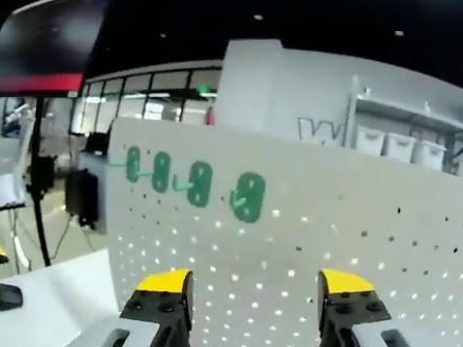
1. Before I pick it up, is the green hooks @ x=249, y=196 wider than 20 millimeters? (yes/no)
Yes
2. Any idea how far the green hooks @ x=249, y=196 is from the plate @ x=417, y=256 (mm)? Roughly is fine. Tell me briefly.
Best guess: 163 millimeters.
3. length the green hooks @ x=249, y=196 please
(in mm) Roughly is fine. Tell me briefly.
Probably 45 millimeters.
